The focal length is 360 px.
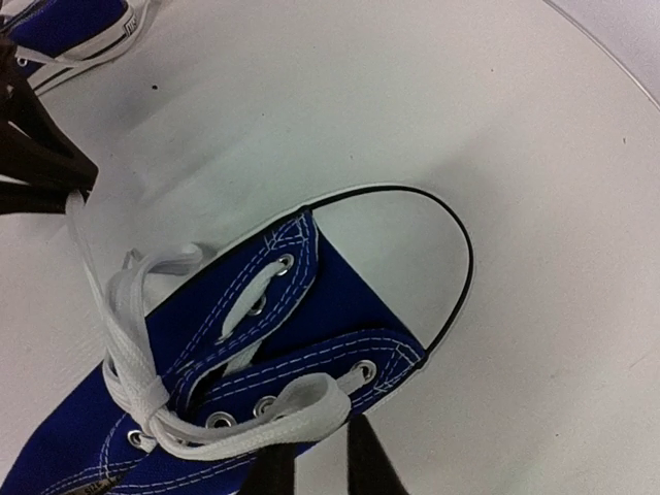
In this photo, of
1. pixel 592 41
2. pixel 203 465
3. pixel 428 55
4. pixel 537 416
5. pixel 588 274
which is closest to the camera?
pixel 203 465

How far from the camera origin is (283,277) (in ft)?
0.411

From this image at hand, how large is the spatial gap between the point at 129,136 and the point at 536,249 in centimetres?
25.0

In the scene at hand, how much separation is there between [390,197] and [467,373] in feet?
0.316

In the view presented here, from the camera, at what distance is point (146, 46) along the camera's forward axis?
0.718ft

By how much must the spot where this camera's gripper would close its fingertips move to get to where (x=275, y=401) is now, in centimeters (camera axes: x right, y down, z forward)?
(-1.7, -0.3, 0.9)

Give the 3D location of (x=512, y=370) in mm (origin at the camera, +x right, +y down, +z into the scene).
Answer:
(94, 61, 153)

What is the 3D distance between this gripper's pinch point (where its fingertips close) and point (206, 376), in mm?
41

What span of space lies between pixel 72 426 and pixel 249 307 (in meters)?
0.096

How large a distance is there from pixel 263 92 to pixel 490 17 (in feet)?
0.681

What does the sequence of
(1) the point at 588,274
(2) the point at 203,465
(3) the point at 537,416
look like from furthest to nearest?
(1) the point at 588,274, (3) the point at 537,416, (2) the point at 203,465

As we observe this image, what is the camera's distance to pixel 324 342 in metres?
0.110

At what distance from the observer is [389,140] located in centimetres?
19.1

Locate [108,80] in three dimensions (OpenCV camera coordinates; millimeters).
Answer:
(-157, -123, 209)

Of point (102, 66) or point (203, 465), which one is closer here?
point (203, 465)

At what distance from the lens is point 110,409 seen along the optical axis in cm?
11.3

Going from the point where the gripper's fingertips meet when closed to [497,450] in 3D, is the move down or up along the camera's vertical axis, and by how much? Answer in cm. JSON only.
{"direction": "down", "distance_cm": 4.8}

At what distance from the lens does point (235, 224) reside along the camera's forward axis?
175mm

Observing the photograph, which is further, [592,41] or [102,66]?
[592,41]

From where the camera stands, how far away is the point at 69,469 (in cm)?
9.9

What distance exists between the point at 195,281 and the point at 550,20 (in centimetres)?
36.9

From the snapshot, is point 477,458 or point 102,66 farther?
point 102,66

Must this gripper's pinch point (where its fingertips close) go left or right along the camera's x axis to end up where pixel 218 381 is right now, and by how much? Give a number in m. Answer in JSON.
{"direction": "left", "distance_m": 0.035}

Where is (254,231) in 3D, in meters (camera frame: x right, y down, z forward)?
(-0.034, -0.008, 0.173)

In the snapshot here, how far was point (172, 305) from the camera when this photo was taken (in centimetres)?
13.5

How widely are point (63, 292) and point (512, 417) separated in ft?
0.813

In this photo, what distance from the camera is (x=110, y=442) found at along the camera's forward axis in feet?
0.331
